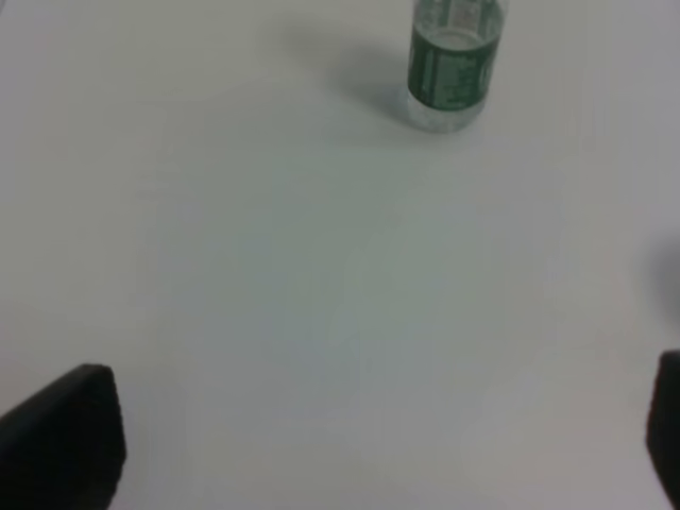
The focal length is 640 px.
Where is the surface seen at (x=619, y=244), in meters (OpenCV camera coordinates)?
(0.155, -0.008, 0.367)

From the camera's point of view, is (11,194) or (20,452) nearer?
(20,452)

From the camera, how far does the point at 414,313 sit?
13.54 inches

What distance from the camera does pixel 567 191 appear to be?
38.5 cm

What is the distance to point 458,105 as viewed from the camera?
1.232 ft

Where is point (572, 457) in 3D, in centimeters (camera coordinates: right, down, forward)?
(10.7, 9.4, 30.7)

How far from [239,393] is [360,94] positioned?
212mm

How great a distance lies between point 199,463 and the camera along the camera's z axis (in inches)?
11.90

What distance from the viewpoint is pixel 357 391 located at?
322mm

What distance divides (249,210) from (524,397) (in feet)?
0.598

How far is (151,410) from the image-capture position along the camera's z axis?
1.034 feet

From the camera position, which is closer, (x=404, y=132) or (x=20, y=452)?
(x=20, y=452)

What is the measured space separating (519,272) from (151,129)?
239 millimetres

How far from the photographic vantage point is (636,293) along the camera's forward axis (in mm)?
351

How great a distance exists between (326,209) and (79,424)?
27.8 centimetres

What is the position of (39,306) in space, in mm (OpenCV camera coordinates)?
(-161, 25, 342)

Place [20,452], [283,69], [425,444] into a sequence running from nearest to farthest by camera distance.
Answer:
[20,452] < [425,444] < [283,69]

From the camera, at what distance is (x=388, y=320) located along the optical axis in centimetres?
34.2

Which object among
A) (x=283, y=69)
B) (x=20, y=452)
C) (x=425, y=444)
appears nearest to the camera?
(x=20, y=452)

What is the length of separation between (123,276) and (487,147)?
0.228m

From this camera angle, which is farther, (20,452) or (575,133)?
(575,133)

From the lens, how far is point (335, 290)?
0.350 m

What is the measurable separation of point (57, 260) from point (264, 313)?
11.8 centimetres
